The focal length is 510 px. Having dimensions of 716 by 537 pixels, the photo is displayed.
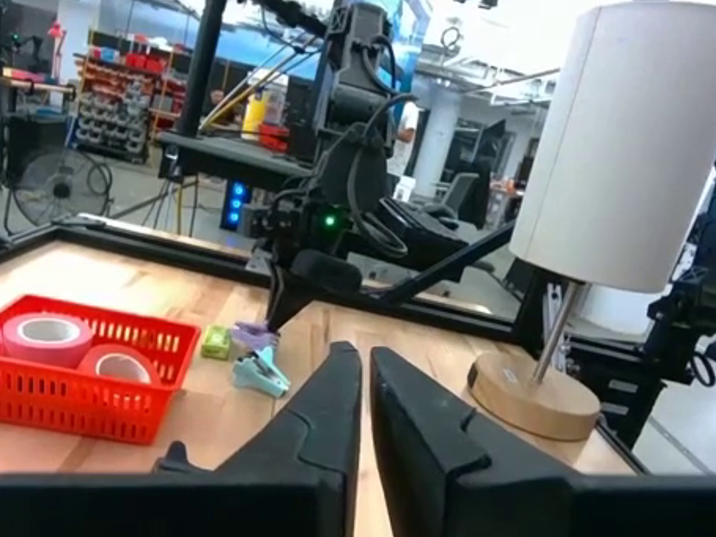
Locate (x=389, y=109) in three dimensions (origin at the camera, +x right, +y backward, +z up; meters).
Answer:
(0.026, -0.444, 0.137)

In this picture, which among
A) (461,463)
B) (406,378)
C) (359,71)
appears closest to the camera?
(461,463)

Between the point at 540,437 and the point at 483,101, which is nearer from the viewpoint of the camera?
the point at 540,437

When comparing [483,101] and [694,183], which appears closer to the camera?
[694,183]

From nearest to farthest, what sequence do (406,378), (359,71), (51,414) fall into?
(406,378) → (51,414) → (359,71)

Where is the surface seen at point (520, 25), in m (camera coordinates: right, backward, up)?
(1.208, -3.948, 1.822)

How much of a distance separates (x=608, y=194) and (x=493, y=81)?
3866 millimetres

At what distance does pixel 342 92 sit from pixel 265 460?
1.375ft

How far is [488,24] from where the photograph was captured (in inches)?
156.73

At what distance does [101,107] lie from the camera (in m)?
3.593

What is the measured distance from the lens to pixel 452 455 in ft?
0.207

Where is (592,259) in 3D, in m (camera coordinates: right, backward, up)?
(0.213, -0.482, 0.008)

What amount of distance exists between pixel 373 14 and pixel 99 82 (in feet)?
12.423

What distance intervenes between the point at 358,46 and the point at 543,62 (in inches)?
158.54

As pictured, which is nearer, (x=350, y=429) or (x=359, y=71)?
(x=350, y=429)

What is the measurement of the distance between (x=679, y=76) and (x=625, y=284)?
177 millimetres

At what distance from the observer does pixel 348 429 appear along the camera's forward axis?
2.75 inches

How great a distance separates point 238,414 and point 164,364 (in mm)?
77

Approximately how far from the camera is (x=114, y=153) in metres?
3.701

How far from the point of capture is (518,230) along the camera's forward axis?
53.3cm

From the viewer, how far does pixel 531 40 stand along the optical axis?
155.83 inches

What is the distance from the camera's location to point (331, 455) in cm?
6.2

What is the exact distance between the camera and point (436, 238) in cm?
82.2
